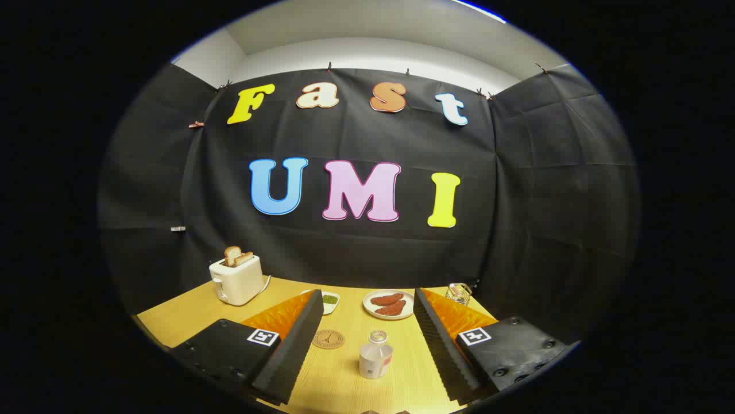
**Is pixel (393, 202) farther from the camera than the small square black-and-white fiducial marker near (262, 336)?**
yes

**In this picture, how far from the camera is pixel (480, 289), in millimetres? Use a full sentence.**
From where the picture was taken, pixel (480, 289) is about 916 mm away.

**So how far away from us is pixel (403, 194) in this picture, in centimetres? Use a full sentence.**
In camera coordinates, pixel (403, 194) has a depth of 86.0 cm.

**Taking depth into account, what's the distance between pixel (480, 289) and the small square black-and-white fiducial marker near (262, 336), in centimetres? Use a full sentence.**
Measured in 3D, the distance from pixel (480, 289) to the small square black-and-white fiducial marker near (262, 336) is 120.0 cm.

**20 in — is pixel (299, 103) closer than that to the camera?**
no

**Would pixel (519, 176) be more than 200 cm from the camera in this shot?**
no

